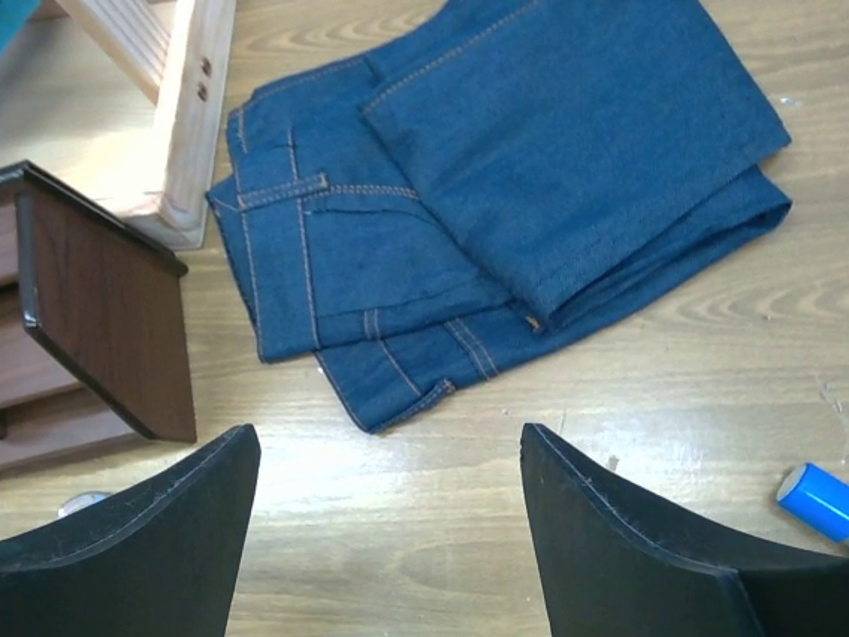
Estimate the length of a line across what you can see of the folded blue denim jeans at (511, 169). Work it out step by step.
Physical span ≈ 33.6 cm
Opposite edges: (242, 295), (740, 64)
Apparent span = √((740 − 242)² + (295 − 64)²) = 549 px
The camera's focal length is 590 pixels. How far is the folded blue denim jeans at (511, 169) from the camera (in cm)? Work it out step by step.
Depth = focal length × physical span / apparent span = 590 × 33.6 / 549 = 36.1 cm
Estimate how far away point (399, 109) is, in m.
0.364
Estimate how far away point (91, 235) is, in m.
0.326
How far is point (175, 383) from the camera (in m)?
0.375
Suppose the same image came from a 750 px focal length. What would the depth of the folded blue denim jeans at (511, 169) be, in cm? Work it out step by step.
Depth = focal length × physical span / apparent span = 750 × 33.6 / 549 = 45.9 cm
